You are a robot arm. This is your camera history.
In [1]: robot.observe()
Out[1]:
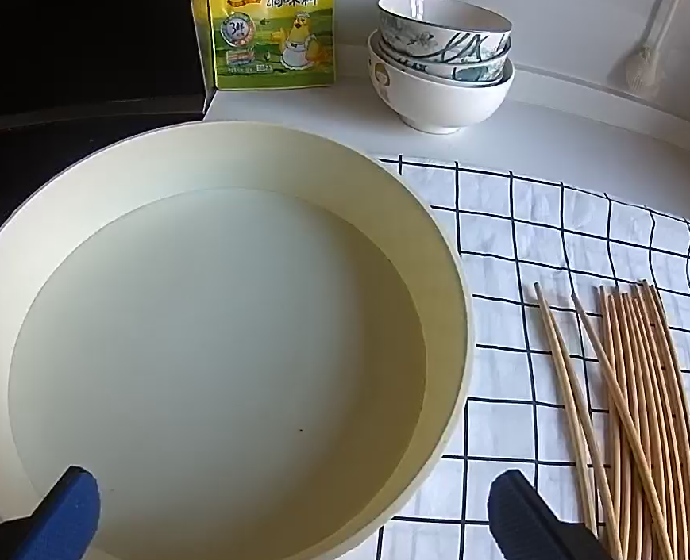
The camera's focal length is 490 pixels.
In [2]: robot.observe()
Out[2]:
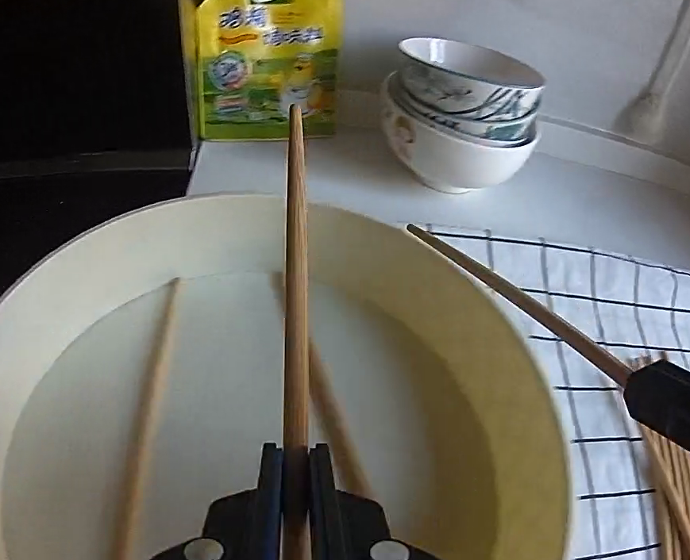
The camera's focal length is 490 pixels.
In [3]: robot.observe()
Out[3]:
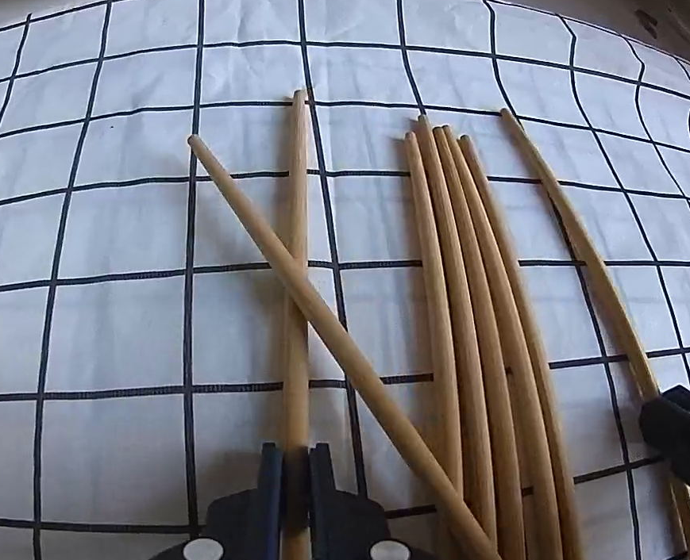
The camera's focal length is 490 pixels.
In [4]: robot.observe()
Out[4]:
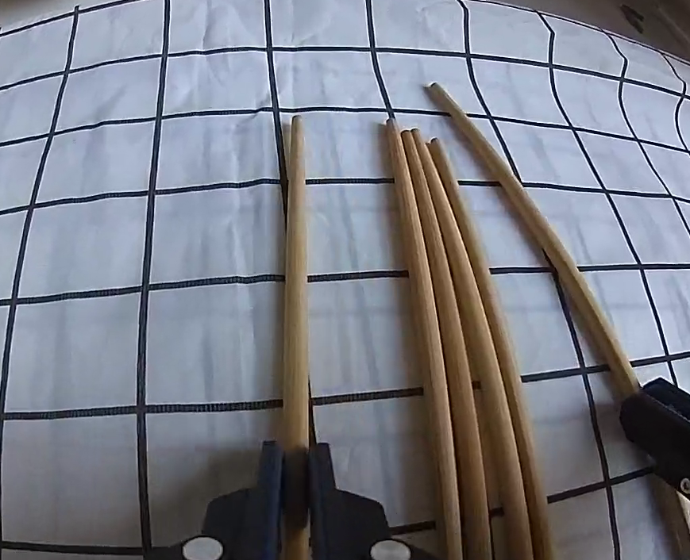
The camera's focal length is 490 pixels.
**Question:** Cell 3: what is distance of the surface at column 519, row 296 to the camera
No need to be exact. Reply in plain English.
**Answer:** The picture puts the surface at column 519, row 296 at a depth of 6 inches.

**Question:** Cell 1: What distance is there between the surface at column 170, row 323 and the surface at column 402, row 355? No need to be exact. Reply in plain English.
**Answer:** The surface at column 402, row 355 lies at a distance from the surface at column 170, row 323 of about 6 inches.

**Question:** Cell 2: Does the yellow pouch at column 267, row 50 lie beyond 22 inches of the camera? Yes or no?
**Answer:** no

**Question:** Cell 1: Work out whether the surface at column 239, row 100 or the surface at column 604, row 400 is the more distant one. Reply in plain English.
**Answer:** Checking the surface at column 239, row 100 against the surface at column 604, row 400, the farther from the camera turns out to be the surface at column 239, row 100.

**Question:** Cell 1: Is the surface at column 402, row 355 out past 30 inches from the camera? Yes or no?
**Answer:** no

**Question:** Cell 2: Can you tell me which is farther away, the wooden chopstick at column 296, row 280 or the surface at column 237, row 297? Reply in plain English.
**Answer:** Given the wooden chopstick at column 296, row 280 and the surface at column 237, row 297, the farther one from the lens is the surface at column 237, row 297.

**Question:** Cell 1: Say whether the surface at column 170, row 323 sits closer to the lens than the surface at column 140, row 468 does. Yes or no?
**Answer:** no

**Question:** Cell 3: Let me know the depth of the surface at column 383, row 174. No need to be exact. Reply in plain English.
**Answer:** Measured from the camera, the surface at column 383, row 174 is 7 inches away.

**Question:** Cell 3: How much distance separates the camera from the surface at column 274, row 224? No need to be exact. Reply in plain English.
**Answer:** Looking through the camera, the surface at column 274, row 224 is about 6 inches away.

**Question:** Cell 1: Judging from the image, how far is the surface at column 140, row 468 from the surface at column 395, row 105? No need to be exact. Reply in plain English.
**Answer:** The distance of the surface at column 140, row 468 from the surface at column 395, row 105 is about 14 inches.

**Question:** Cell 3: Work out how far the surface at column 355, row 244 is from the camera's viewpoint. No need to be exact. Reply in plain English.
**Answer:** The camera sees the surface at column 355, row 244 at a depth of 6 inches.

